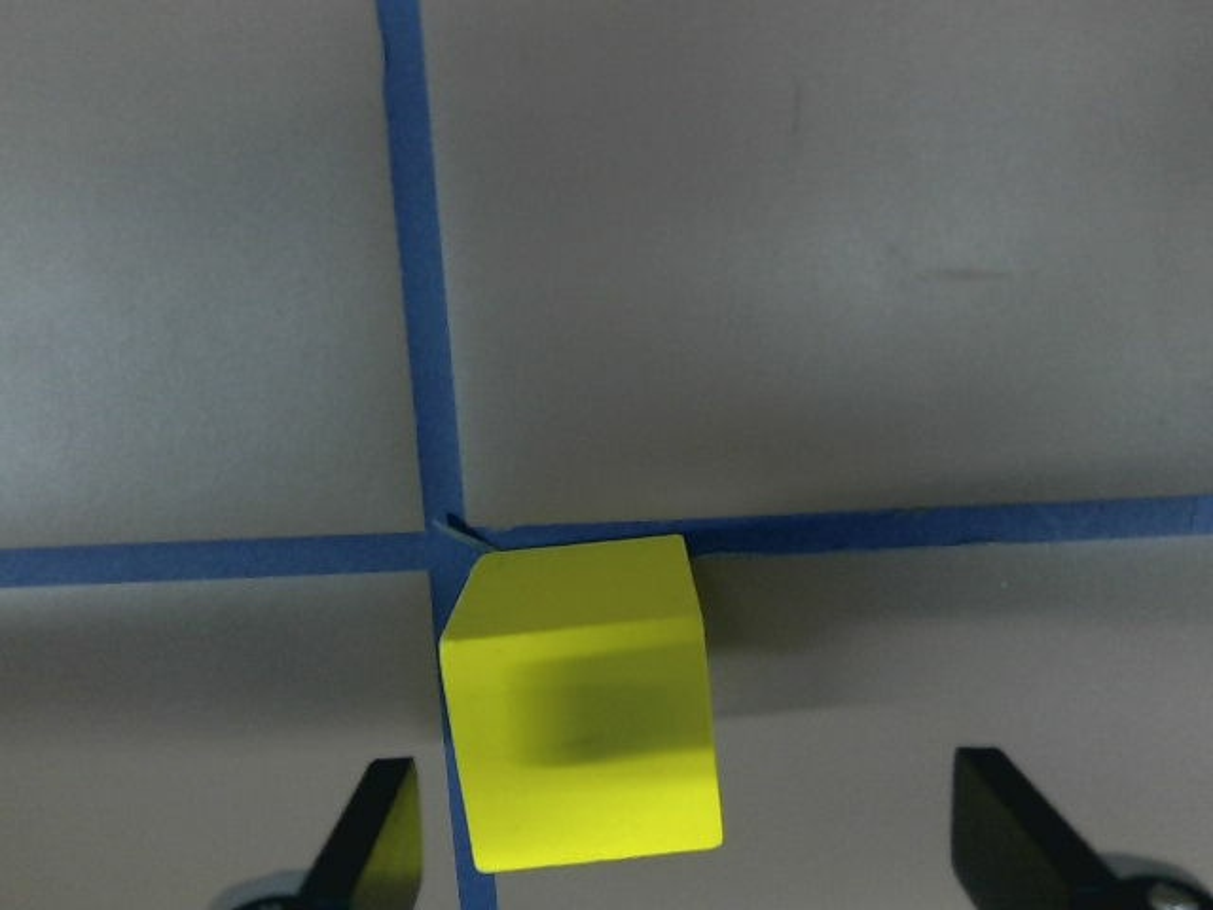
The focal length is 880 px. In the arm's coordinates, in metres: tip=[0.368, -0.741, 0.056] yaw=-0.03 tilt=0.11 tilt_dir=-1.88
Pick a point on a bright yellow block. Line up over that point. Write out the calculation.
Bright yellow block: at (575, 655)
Where the gripper would land: (679, 766)
Error right in the image: about -0.019 m
Error up in the image: about 0.021 m
Image right, in the arm's axes = (cos(yaw), sin(yaw)) = (cos(-0.03), sin(-0.03)) = (1.000, -0.030)
Image up, in the arm's axes = (-sin(yaw), cos(yaw)) = (0.030, 1.000)
Move = error right * image right + error up * image up = -0.019 * (1.000, -0.030) + 0.021 * (0.030, 1.000) = (-0.018, 0.022) m
Goal = tip + move = (0.368, -0.741) + (-0.018, 0.022) = (0.350, -0.719) m
Length of the move = sqrt((-0.018)^2 + 0.022^2) = 0.028 m
Lined up to begin with (within 0.02 m)? 0.028 >= 0.02, so no
